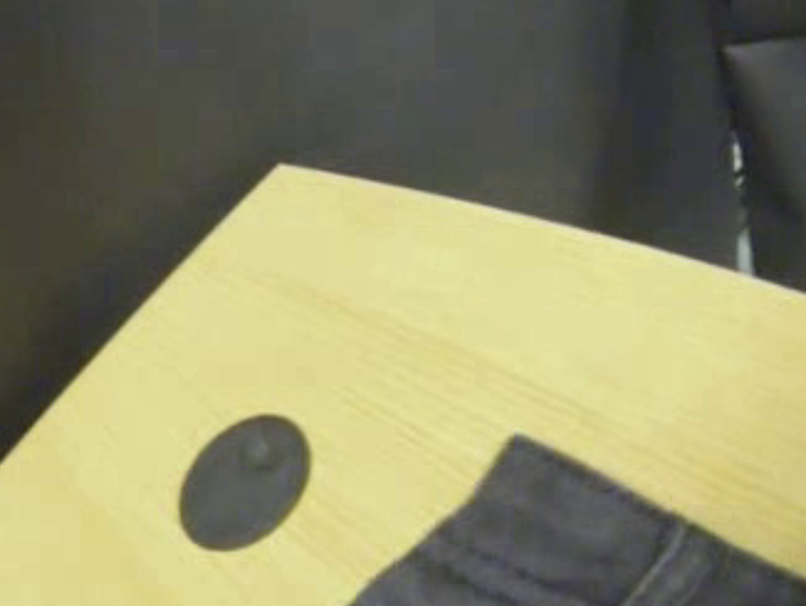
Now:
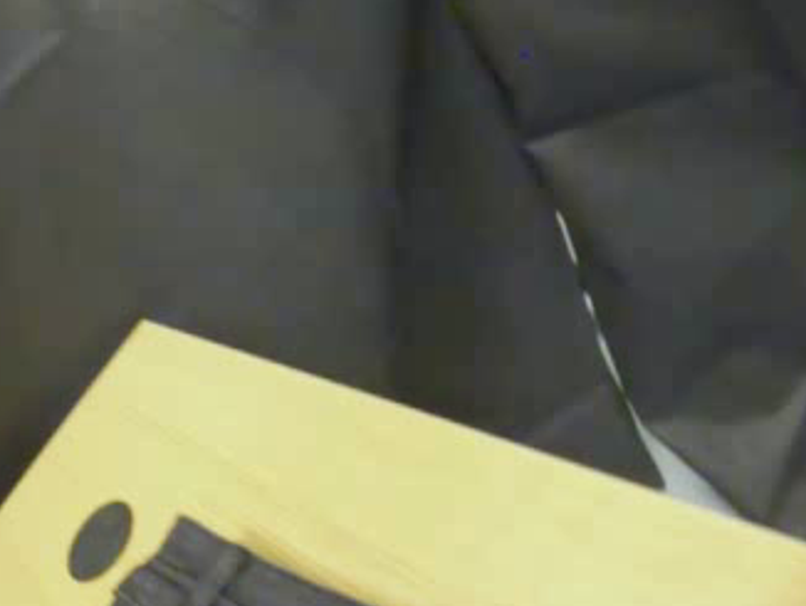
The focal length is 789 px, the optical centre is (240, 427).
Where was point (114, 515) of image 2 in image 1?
[269, 440]
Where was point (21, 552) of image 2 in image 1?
[86, 486]
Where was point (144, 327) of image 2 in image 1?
[288, 172]
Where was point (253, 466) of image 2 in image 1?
[558, 377]
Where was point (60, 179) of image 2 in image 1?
out of view
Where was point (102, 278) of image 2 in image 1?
[235, 99]
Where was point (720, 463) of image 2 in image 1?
out of view
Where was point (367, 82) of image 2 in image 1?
out of view
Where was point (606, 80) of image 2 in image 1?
out of view
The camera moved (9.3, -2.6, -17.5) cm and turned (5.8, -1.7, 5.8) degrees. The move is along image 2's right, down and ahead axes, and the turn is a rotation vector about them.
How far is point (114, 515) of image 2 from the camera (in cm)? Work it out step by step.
In image 1: (269, 440)
Lens distortion: too large to triangulate
Depth ≈ 45.5 cm
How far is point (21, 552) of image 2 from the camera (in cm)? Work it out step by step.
In image 1: (86, 486)
Lens distortion: too large to triangulate
Depth ≈ 50.5 cm
